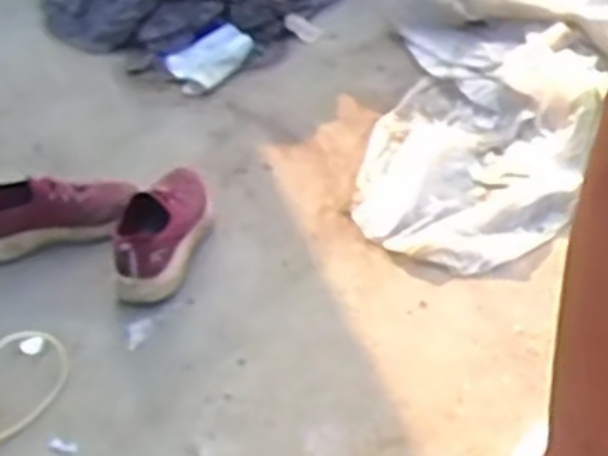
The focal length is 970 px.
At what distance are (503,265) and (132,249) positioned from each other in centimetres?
50.9

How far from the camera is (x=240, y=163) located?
163.4 centimetres

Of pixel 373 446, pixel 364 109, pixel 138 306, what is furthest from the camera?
pixel 364 109

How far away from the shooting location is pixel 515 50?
1670 millimetres

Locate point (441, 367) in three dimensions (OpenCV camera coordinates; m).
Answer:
(0.173, 0.176, 1.218)

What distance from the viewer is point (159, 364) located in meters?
1.294

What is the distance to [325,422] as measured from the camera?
3.863 ft

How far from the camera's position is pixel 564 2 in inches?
66.86

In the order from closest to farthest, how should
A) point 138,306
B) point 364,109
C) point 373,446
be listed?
1. point 373,446
2. point 138,306
3. point 364,109

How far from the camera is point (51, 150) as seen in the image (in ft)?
5.583

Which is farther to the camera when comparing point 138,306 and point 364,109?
point 364,109

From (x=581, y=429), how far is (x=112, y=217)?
1193 millimetres

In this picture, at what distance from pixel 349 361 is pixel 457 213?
309mm

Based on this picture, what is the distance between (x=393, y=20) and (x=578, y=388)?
5.428 ft

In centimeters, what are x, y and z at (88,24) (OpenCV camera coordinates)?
(-43.3, -40.9, 197.2)

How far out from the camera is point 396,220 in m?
1.439

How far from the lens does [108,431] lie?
1207 mm

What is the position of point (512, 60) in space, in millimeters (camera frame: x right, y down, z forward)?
(357, -288, 1658)

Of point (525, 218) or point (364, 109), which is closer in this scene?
point (525, 218)

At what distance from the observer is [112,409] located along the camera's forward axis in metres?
1.234

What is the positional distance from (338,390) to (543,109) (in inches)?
24.68

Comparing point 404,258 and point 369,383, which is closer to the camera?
point 369,383

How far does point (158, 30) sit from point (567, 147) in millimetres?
859
